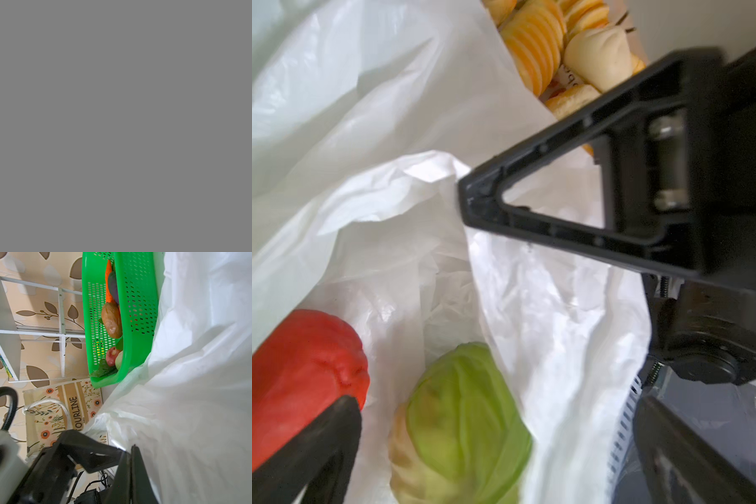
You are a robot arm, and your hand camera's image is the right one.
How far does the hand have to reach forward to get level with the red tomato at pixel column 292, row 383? 2.7 centimeters
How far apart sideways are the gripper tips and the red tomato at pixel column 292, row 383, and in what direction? Left: 9.1 centimeters
